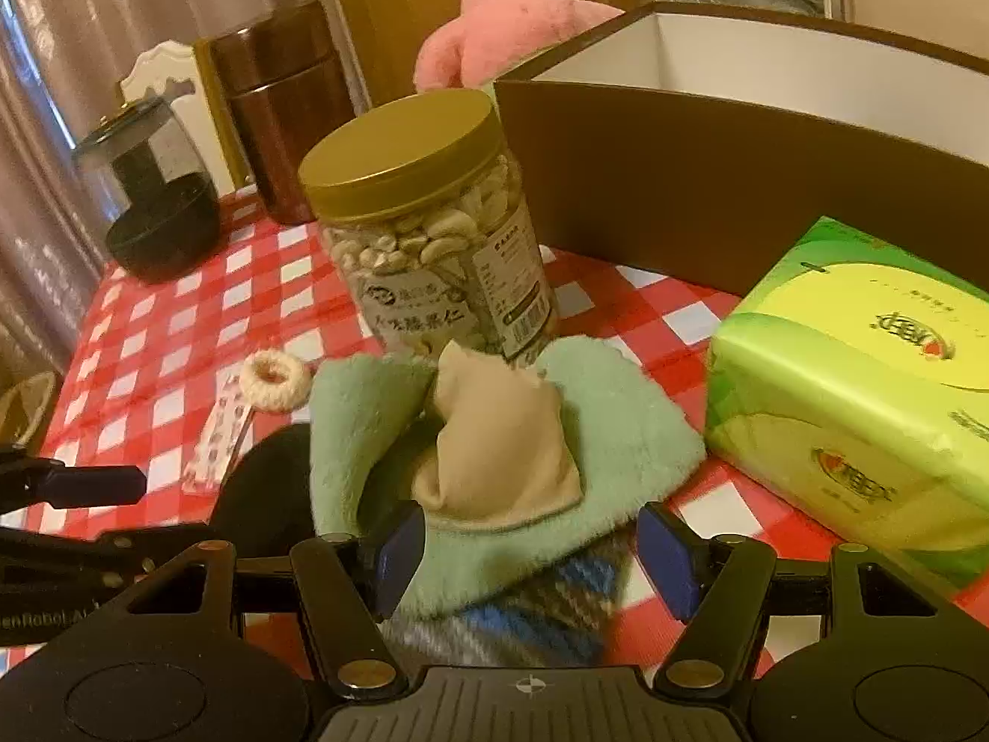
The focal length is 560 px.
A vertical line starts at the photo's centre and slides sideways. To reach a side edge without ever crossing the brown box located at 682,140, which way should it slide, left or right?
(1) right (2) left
2
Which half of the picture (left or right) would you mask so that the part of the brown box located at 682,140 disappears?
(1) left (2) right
2
